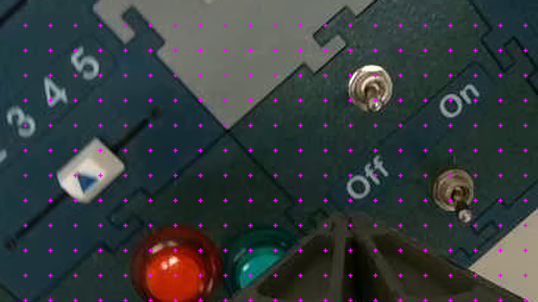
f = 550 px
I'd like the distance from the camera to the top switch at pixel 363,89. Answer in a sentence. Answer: The camera is separated from the top switch at pixel 363,89 by 20 centimetres.
